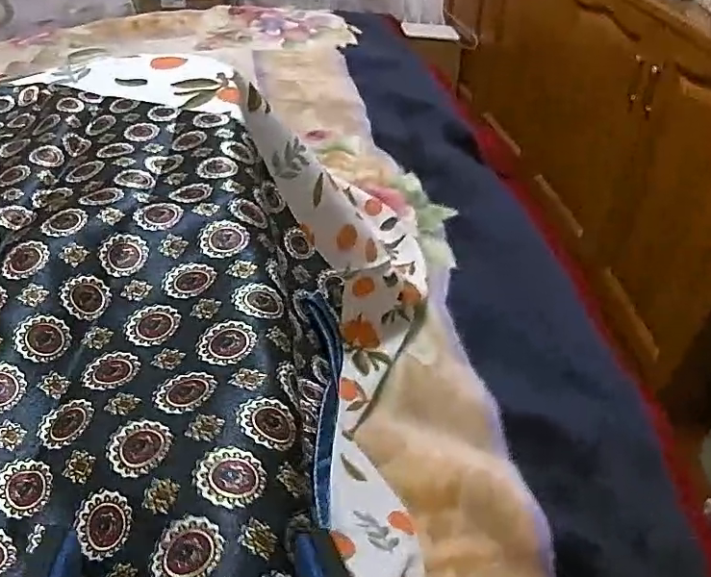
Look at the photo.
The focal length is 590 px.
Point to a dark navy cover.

(558, 335)

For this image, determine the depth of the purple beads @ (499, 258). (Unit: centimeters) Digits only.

Not in frame.

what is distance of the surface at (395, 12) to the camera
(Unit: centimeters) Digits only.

193.5

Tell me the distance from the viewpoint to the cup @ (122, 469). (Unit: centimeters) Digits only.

No cup in view.

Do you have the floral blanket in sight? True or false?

True.

